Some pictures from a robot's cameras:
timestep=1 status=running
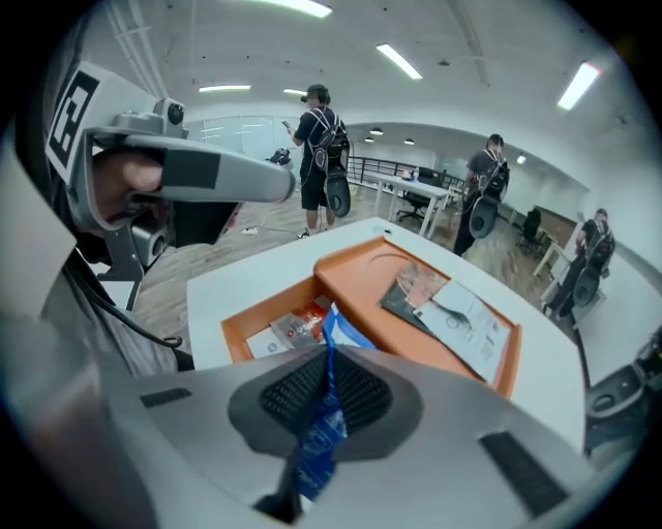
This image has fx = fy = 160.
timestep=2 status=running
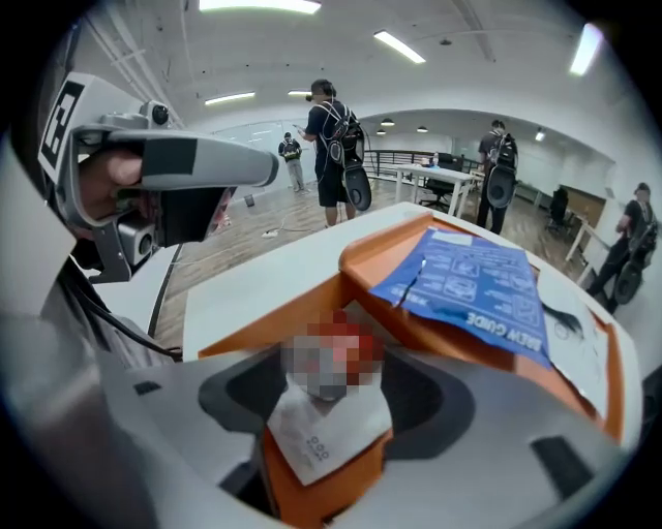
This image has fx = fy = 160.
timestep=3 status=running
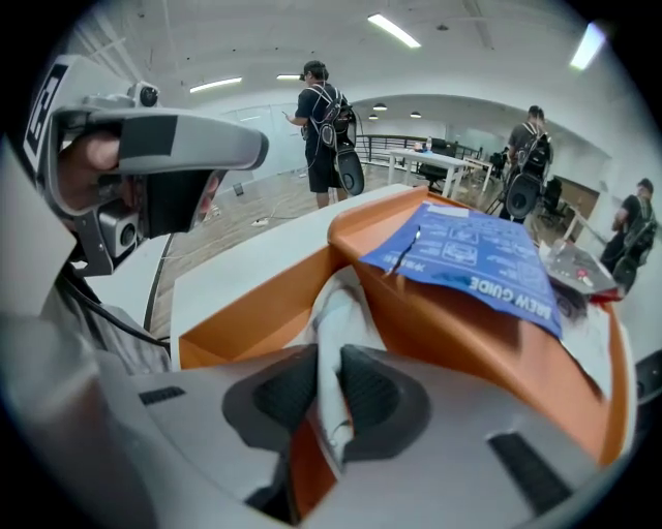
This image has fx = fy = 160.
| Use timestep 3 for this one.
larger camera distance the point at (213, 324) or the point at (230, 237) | The point at (230, 237). |
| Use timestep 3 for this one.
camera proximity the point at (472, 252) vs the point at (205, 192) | The point at (472, 252). |
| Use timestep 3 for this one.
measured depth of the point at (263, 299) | 98 millimetres. |
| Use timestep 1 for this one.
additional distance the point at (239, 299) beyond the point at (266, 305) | 65 millimetres. |
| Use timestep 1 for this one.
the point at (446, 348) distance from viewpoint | 114 millimetres. |
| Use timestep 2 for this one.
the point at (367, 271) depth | 112 millimetres. |
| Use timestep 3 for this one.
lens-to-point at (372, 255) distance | 85 millimetres. |
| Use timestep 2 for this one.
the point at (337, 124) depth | 1020 millimetres. |
